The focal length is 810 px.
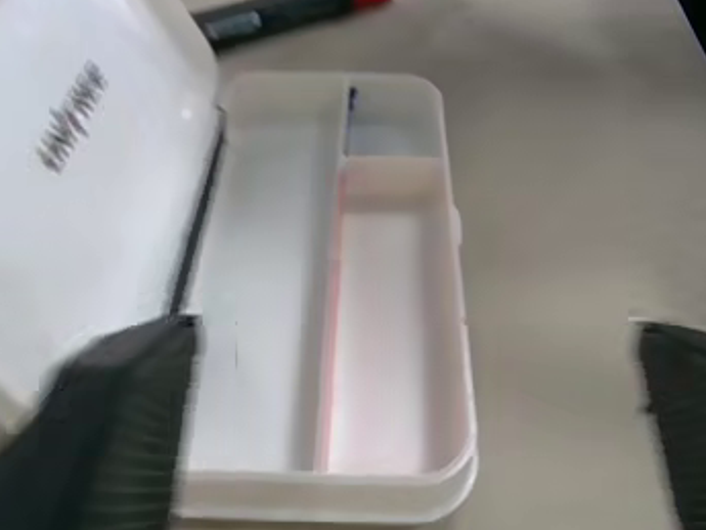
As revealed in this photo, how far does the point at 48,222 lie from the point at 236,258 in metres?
0.07

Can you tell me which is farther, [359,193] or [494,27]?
[494,27]

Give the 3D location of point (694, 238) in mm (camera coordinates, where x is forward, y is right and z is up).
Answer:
(277, 118, 9)

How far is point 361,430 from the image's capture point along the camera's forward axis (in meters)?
0.21

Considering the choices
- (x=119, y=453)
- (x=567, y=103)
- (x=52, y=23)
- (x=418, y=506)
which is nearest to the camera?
(x=119, y=453)

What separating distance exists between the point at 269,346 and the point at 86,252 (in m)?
0.06

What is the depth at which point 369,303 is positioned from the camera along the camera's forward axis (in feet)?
0.80

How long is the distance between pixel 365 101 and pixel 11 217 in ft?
0.54

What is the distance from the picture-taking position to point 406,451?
0.21m

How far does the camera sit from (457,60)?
363 mm

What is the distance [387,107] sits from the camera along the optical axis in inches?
12.70

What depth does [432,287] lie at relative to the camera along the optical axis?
244 mm

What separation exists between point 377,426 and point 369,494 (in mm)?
34

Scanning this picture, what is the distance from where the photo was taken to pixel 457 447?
0.653ft

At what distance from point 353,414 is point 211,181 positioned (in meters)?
0.11

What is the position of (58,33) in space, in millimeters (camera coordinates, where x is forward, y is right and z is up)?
(239, -86, 68)

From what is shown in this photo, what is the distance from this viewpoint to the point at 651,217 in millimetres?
284

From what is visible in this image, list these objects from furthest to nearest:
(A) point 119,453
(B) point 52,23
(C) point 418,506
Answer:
(B) point 52,23, (C) point 418,506, (A) point 119,453

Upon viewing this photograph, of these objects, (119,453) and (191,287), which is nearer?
(119,453)

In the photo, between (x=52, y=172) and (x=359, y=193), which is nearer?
(x=52, y=172)

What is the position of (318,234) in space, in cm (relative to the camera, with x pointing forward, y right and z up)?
(27.0, -1.1, 1.0)

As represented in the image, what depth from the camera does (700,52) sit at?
0.38 m
